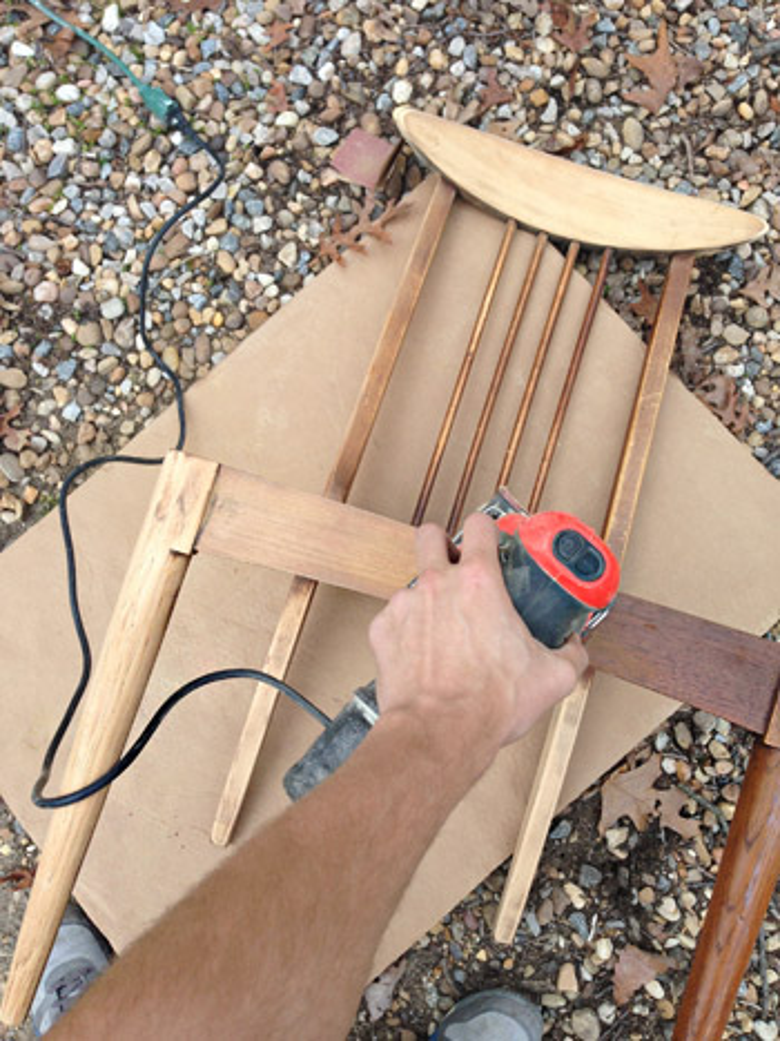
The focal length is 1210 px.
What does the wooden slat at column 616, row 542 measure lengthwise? Somewhere around 630 millimetres.
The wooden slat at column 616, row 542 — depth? Depth: 1070 millimetres.
